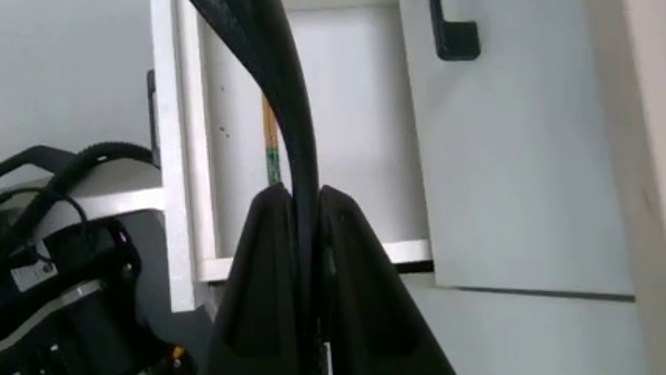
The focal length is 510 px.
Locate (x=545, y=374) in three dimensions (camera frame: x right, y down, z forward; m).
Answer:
(0.097, 0.086, 0.241)

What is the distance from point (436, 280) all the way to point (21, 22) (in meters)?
0.926

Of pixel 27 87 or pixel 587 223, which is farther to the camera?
pixel 27 87

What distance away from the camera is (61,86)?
2.921 feet

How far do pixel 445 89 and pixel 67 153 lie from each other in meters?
0.568

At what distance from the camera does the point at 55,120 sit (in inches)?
34.59

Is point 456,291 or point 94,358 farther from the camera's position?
point 94,358

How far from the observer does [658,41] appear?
0.508 feet

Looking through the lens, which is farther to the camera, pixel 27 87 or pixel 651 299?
pixel 27 87

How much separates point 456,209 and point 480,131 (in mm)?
59

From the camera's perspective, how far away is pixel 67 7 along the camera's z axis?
3.009 feet

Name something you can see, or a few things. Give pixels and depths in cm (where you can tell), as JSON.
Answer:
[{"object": "open drawer", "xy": [352, 108], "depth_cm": 54.7}, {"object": "black utensil", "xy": [238, 30]}]

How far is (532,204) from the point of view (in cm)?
24.4

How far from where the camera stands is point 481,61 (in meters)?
0.284

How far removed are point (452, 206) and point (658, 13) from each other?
19.0 centimetres

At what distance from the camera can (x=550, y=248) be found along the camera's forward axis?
23.3 cm

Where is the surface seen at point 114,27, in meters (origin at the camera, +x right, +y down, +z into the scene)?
(-0.411, -0.302, 0.923)

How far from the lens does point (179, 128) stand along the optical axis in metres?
0.371
